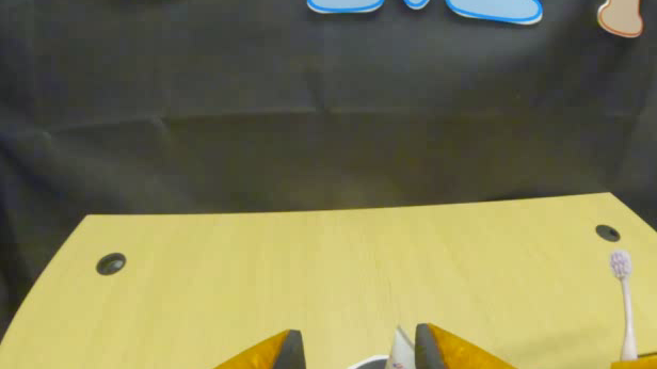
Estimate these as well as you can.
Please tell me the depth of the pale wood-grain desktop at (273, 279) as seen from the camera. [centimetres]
Roughly 44.5 cm.
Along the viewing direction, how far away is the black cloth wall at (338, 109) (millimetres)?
About 558 mm.
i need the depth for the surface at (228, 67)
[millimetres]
Close to 520 mm.
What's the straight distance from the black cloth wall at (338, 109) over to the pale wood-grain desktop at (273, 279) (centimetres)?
Estimated: 32.7 cm.
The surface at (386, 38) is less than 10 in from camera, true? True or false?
false
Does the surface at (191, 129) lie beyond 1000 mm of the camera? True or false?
false
